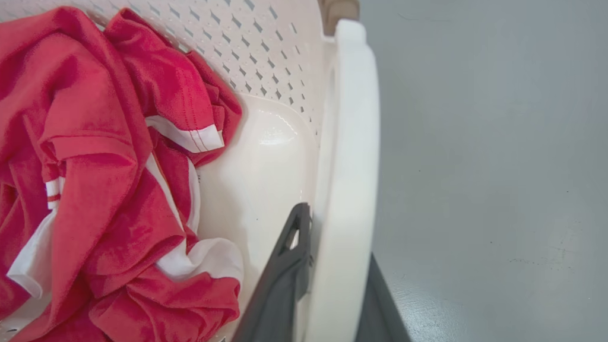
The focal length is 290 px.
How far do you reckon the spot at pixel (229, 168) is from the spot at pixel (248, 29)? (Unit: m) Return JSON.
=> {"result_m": 0.106}
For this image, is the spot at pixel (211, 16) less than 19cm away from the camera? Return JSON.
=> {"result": true}
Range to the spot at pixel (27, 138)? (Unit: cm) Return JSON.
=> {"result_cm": 16.0}
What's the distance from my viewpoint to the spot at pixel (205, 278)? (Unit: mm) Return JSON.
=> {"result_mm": 177}
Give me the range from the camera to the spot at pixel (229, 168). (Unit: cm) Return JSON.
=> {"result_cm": 21.4}
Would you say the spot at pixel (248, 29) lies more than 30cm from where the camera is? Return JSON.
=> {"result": false}
